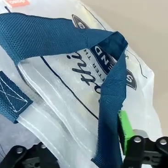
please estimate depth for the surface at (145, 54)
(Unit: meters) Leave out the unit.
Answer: 0.362
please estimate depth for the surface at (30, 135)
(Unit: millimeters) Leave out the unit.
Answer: 1454
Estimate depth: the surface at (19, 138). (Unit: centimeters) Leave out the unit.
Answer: 147.7
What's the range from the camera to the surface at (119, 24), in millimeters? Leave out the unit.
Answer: 350
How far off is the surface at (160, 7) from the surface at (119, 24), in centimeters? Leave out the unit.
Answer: 11.0
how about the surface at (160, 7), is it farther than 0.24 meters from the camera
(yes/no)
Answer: yes
